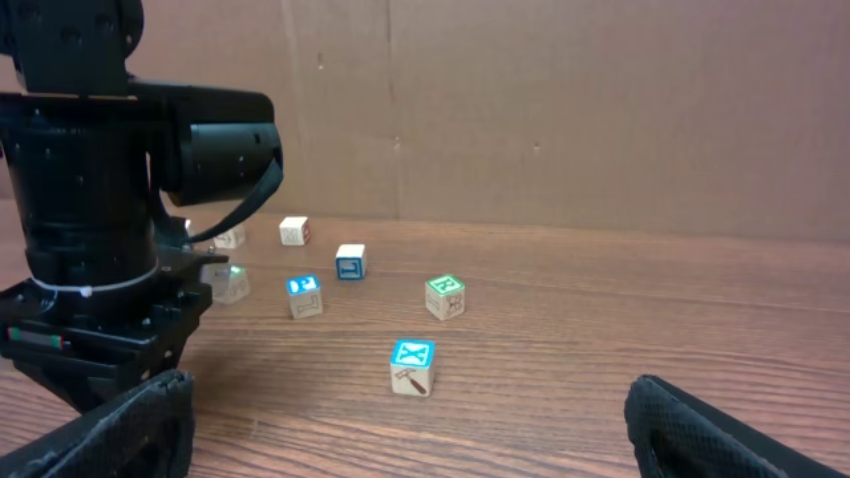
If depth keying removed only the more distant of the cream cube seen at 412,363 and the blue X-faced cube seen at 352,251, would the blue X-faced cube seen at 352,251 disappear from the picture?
Yes
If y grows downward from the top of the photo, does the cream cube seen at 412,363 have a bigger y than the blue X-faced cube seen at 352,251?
Yes
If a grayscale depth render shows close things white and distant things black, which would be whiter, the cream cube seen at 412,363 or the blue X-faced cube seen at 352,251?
The cream cube
